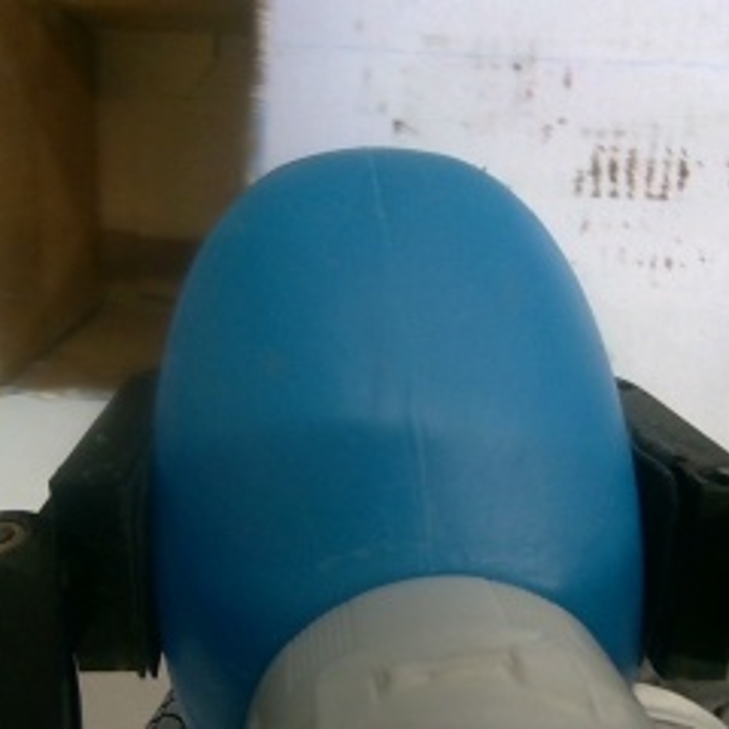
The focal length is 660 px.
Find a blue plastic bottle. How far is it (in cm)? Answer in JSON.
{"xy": [393, 441], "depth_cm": 6.8}
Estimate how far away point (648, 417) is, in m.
0.089
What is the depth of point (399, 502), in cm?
6.6
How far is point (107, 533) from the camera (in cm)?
7.3
